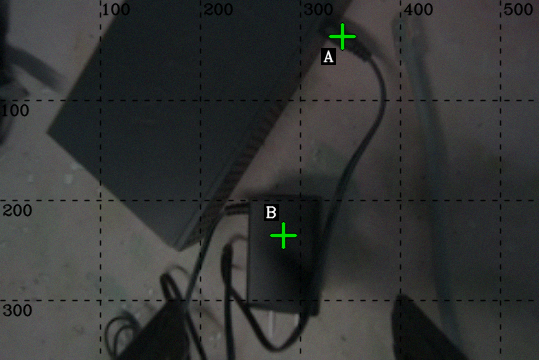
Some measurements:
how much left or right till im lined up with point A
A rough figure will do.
3 cm to the right.
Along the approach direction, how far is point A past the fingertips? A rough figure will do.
9 cm.
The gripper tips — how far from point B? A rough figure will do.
4 cm.
